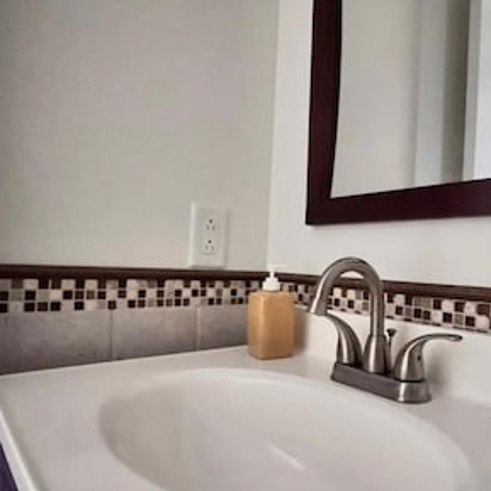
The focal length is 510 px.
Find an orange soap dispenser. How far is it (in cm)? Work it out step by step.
Pixel: (270, 320)
Edges: (270, 265), (270, 359)
Apparent span = 359 - 265 = 94 px
Actual span ~ 14.6 cm
Distance from the camera = focal length * actual span / apparent span = 510 * 14.6 / 94 = 79.2 cm
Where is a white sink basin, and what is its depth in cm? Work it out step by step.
Pixel: (284, 447)
Edges: (101, 417), (464, 481)
Apparent span = sqrt((464 - 101)**2 + (481 - 417)**2) = 369 px
Actual span ~ 44.1 cm
Distance from the camera = focal length * actual span / apparent span = 510 * 44.1 / 369 = 61.0 cm
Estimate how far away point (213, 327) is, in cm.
89.2
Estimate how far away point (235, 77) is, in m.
0.92
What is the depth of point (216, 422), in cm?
67.6
